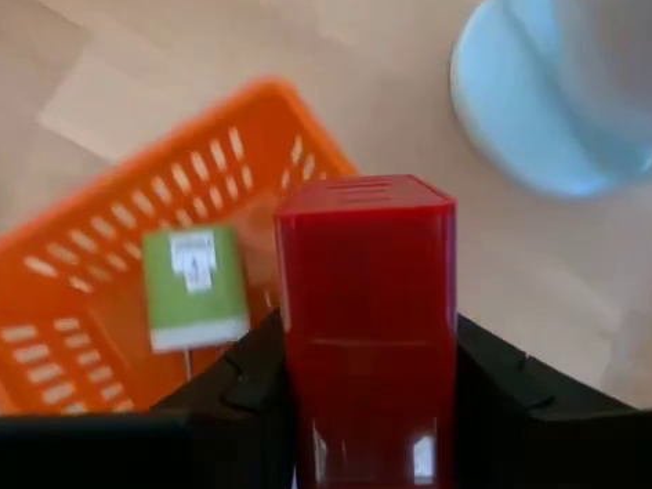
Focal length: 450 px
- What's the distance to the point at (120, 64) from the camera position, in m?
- Approximately 0.188m
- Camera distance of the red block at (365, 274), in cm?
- Approximately 6.5cm
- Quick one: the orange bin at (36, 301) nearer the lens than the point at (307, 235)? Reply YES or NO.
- NO
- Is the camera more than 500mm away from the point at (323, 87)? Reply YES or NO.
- NO
